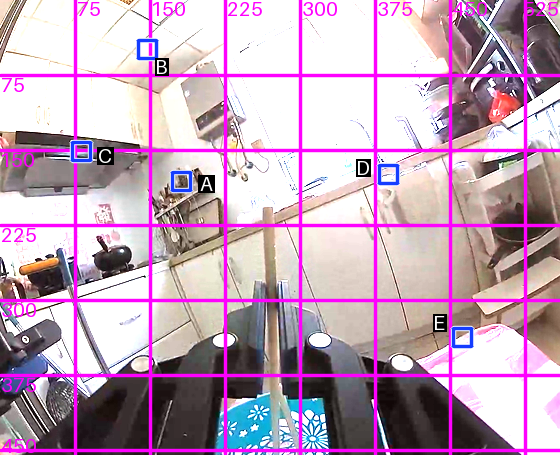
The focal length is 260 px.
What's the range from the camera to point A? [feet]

Close to 6 feet.

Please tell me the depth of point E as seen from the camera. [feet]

1 foot from the camera.

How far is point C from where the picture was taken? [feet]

The camera is 4 feet from point C.

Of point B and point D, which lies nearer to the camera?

Point D is the nearer one.

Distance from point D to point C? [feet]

Approximately 5 feet.

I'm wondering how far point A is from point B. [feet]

Somewhere around 4 feet.

